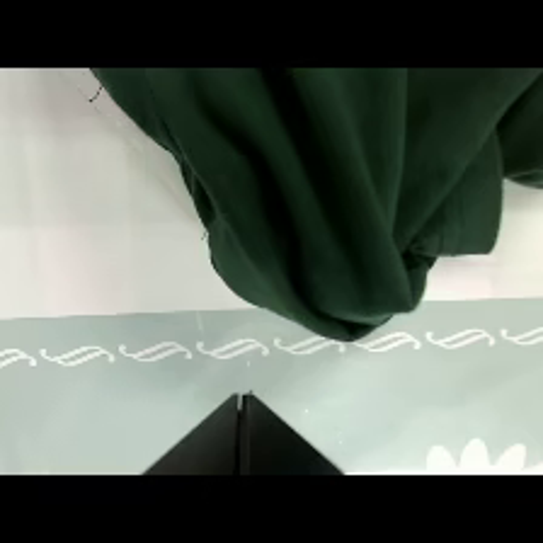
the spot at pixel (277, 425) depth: 164 millimetres
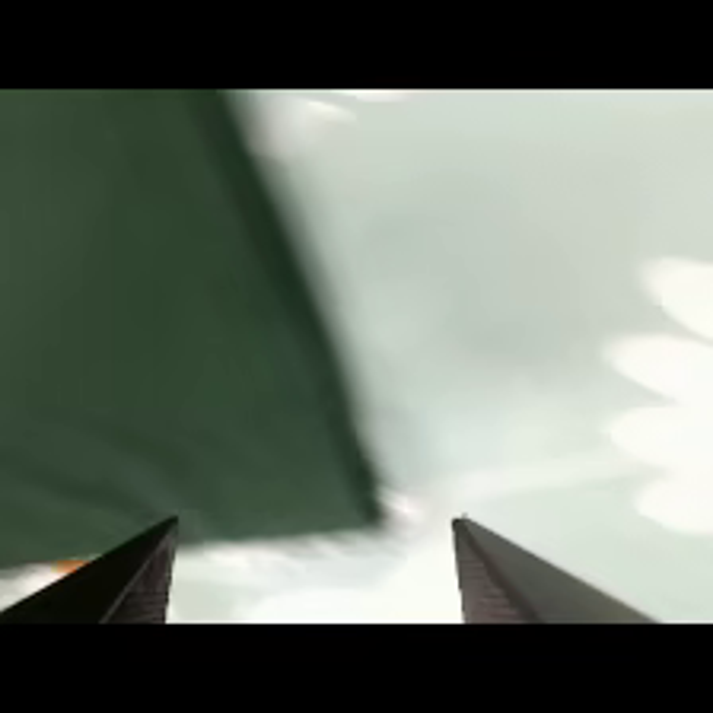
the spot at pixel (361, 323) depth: 219 millimetres
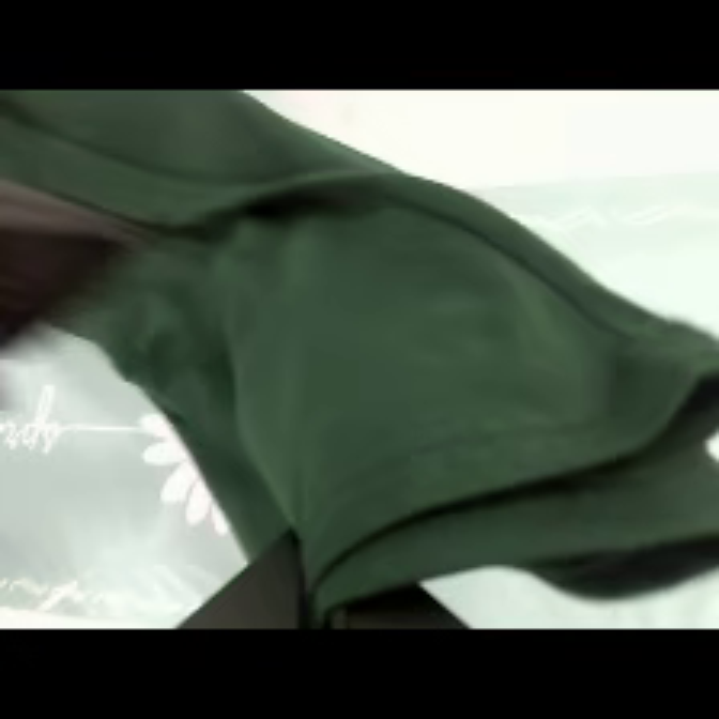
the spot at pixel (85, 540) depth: 453 millimetres
